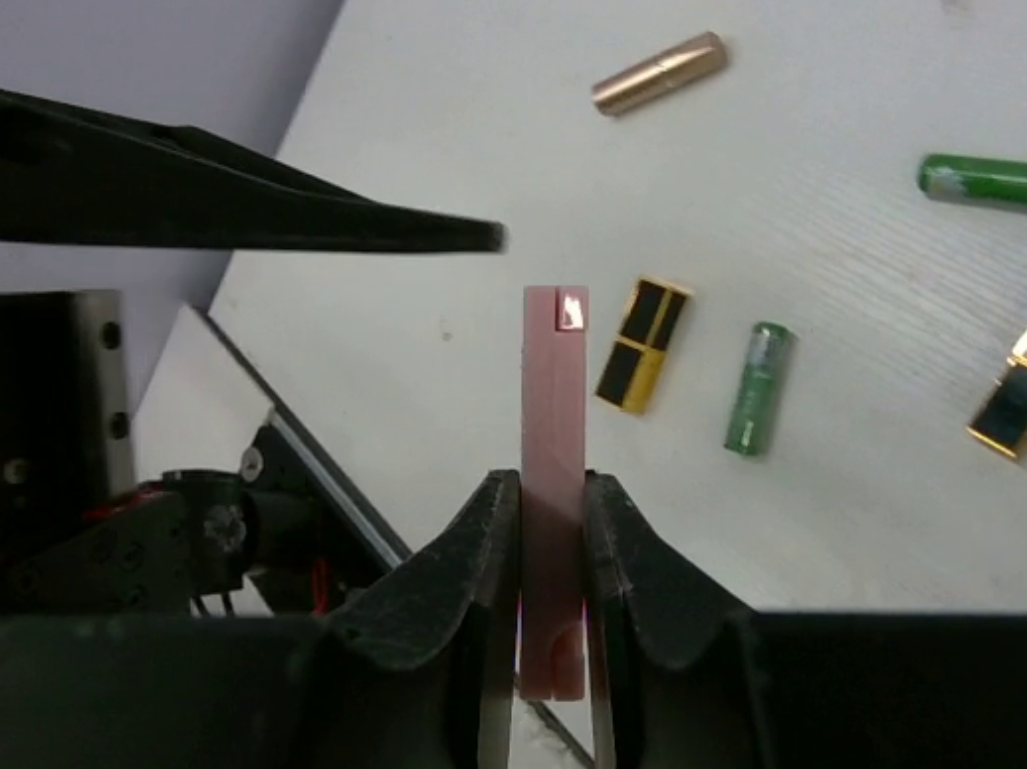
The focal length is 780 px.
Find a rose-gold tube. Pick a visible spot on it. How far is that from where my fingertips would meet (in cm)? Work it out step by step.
Where the fingertips would meet: pixel (552, 487), depth ≈ 14.9 cm
Rose-gold tube: pixel (659, 74), depth ≈ 44.9 cm
Ahead = object depth - fingertip depth = 44.9 - 14.9 = 30.0 cm
Right of the fingertips ≈ 6.2 cm
Down from the fingertips ≈ -19.6 cm
Distance = √(ahead² + right² + down²) = √(30.0² + 6.2² + (-19.6)²) = 36.4 cm
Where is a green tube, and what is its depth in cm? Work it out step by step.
Position in the image: (760, 387)
Edges: (744, 454), (777, 323)
Apparent span = √((777 - 744)² + (454 - 323)²) = 135 px
Physical span ≈ 6.8 cm
Distance = focal length · physical span / apparent span = 780 · 6.8 / 135 = 39.3 cm
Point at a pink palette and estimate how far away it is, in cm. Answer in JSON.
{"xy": [556, 361], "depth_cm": 13.6}
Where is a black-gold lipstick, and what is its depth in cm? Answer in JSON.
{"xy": [639, 345], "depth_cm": 43.3}
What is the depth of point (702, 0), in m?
0.46
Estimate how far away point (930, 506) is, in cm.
35.5
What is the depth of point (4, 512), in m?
0.16
